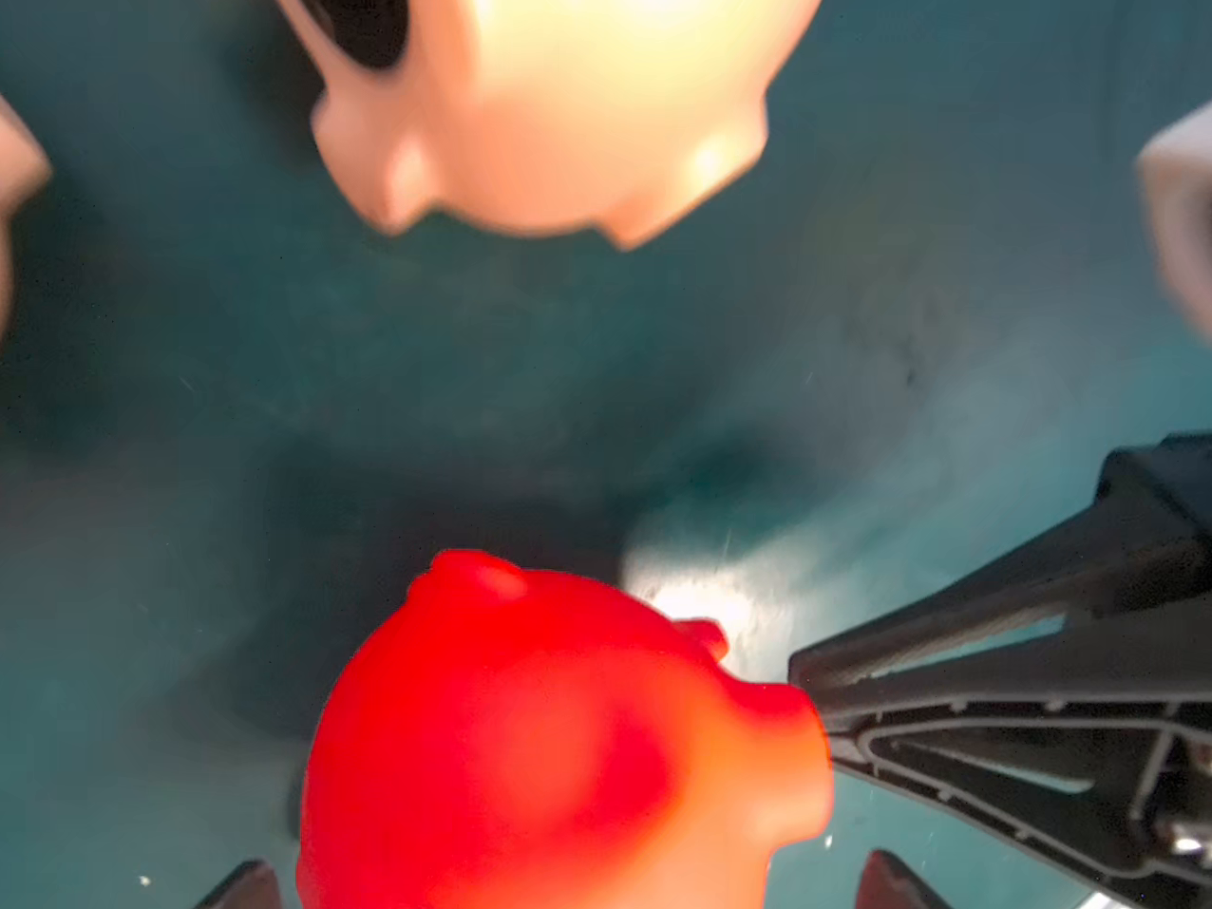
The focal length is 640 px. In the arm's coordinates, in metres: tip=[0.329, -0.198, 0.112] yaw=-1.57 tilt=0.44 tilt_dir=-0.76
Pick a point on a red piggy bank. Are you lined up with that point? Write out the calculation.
Red piggy bank: at (548, 777)
Going straight down, the gripper lands at: (558, 828)
Gap right in the image ~ 0.000 m
Gap up in the image ~ 0.005 m
Image right, in the arm's axes = (cos(yaw), sin(yaw)) = (cos(-1.57), sin(-1.57)) = (0.001, -1.000)
Image up, in the arm's axes = (-sin(yaw), cos(yaw)) = (1.000, 0.001)
Move = gap right * image right + gap up * image up = 0.000 * (0.001, -1.000) + 0.005 * (1.000, 0.001) = (0.005, 0.000) m
New position = tip + move = (0.329, -0.198) + (0.005, 0.000) = (0.334, -0.198) m
Length of the move = sqrt(0.005**2 + 0.000**2) = 0.005 m
Lined up (within 0.02 m)? 0.005 < 0.02, so yes
